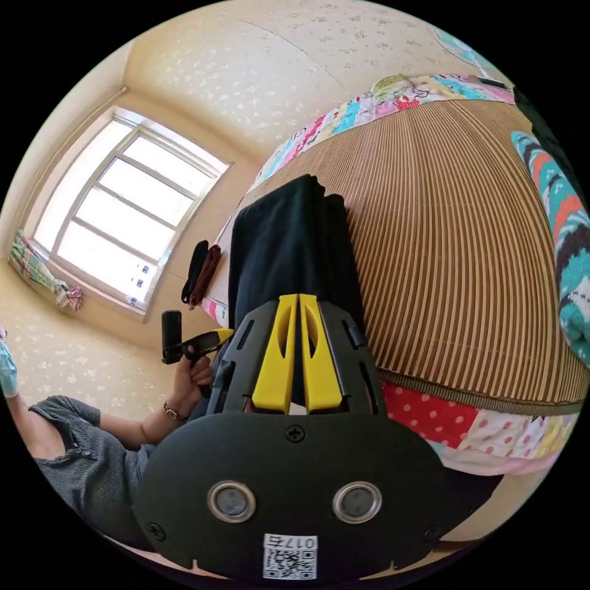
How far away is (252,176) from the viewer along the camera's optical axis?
170.1 centimetres

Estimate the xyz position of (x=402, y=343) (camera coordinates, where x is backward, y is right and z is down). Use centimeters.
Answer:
(-15.2, 10.9, 4.2)

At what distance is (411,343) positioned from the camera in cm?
14.6

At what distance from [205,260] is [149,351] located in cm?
147.2

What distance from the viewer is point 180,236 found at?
145.6cm

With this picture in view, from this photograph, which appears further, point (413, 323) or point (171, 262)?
point (171, 262)

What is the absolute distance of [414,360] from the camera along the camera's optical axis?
0.137m

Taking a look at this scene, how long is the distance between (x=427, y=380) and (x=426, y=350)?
0.094 ft

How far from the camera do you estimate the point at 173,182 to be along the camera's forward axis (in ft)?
4.492

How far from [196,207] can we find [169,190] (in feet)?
1.498

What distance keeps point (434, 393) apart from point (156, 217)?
228.8 cm

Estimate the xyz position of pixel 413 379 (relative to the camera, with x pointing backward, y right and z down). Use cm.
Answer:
(-13.1, 11.2, 7.3)

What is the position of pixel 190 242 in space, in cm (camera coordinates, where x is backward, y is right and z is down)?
(-152.8, -109.3, -62.2)

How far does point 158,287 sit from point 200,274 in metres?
1.073

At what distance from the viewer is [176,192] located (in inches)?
56.16

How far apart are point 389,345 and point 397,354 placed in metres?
0.014

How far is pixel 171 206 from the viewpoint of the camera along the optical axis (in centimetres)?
143.3

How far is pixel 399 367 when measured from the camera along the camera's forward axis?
5.72 inches

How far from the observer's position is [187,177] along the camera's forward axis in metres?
1.455
